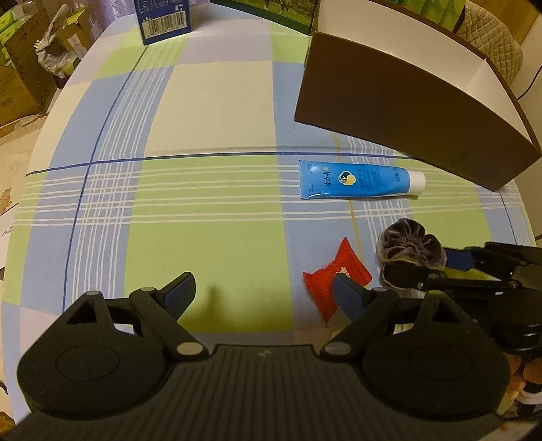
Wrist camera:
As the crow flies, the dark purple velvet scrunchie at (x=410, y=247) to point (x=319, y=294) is 3.6 inches.
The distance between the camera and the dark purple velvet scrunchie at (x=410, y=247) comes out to 7.6 inches.
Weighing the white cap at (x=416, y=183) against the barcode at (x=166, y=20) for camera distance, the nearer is the white cap.
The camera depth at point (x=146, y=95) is 11.3 inches.
